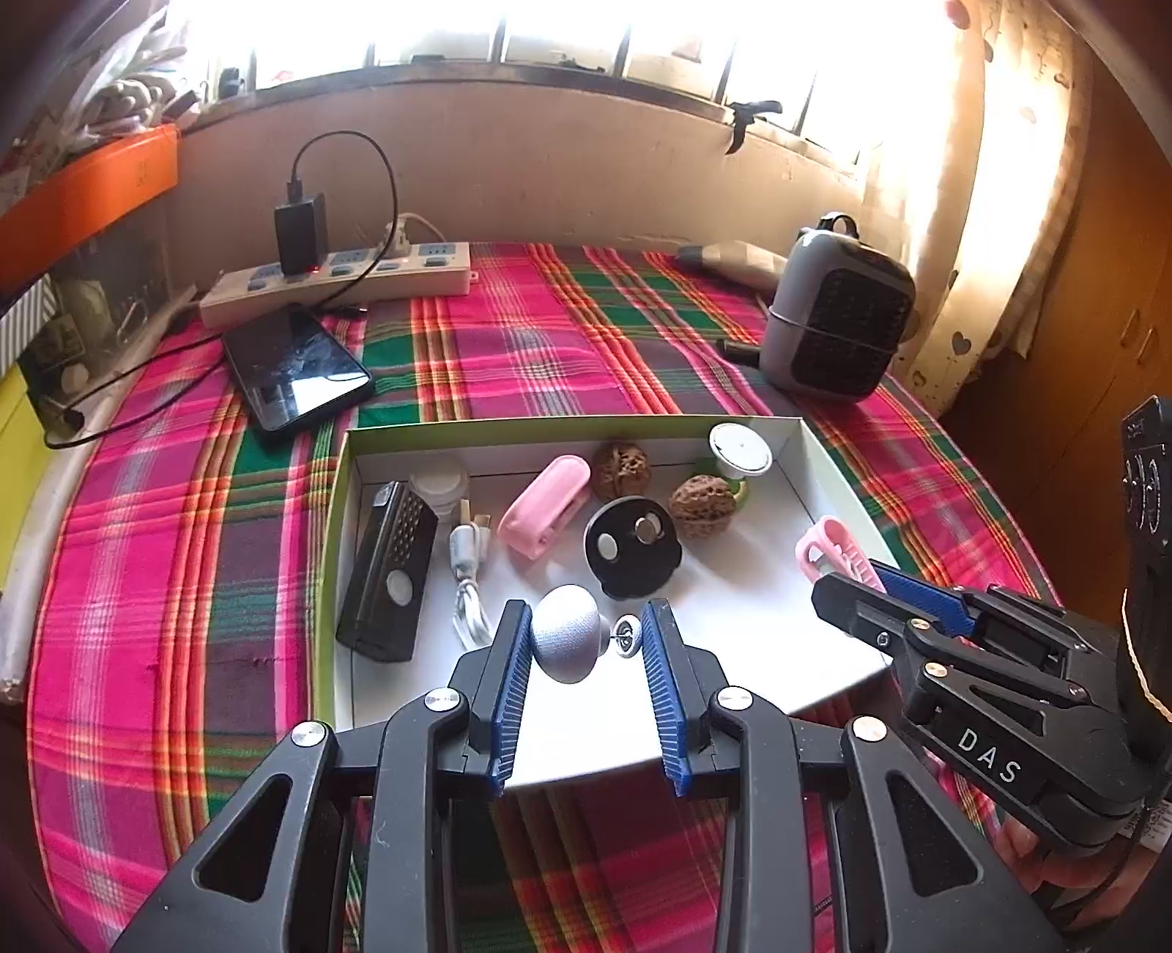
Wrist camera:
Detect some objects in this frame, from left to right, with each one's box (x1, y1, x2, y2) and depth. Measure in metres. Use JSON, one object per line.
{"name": "white power strip", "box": [200, 242, 472, 331], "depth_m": 0.319}
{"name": "black smartphone", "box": [222, 305, 374, 440], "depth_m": 0.231}
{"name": "black charger", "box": [274, 174, 328, 276], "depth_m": 0.262}
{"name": "white cardboard box", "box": [314, 416, 894, 787], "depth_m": 0.196}
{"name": "black rectangular device", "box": [336, 481, 438, 663], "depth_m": 0.139}
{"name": "white USB cable", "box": [449, 523, 493, 651], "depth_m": 0.171}
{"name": "pink plastic object", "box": [497, 455, 590, 559], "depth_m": 0.177}
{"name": "gray portable speaker", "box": [760, 213, 915, 400], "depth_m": 0.263}
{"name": "pink plastic object", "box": [795, 516, 886, 592], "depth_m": 0.160}

